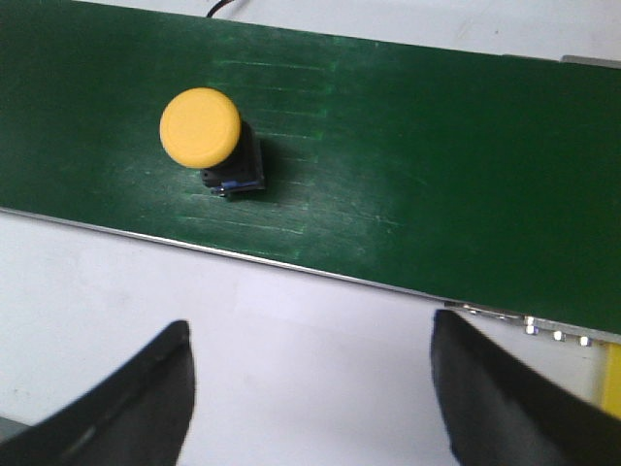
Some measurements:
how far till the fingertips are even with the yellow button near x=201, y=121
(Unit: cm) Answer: 12.5 cm
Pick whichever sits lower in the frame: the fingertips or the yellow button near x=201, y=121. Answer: the fingertips
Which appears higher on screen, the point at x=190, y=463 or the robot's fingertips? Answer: the robot's fingertips
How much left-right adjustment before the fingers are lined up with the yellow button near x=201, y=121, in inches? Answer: 2.1 in to the left
